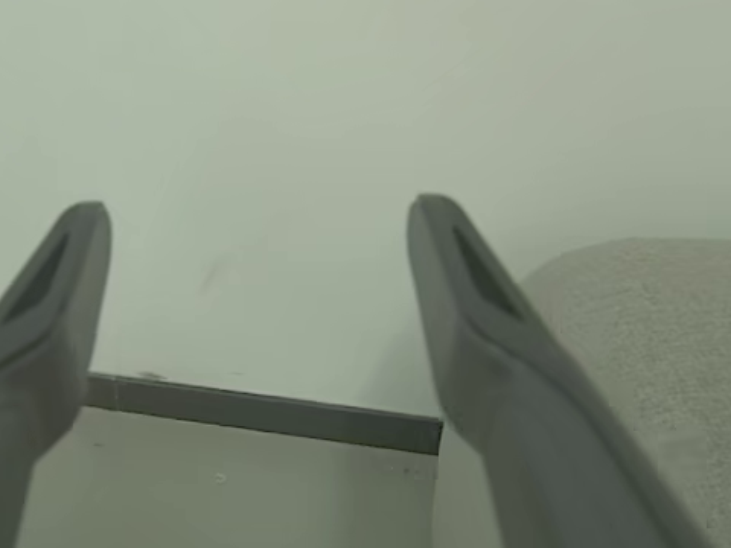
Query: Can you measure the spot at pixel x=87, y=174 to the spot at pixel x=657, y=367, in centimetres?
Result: 41.9
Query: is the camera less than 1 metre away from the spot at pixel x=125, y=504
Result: yes
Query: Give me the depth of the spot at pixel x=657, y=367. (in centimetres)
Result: 36.1
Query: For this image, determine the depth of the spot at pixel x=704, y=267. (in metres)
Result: 0.423
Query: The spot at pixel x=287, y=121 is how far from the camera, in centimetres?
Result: 53.9
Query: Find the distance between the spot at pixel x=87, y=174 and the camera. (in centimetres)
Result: 57.4
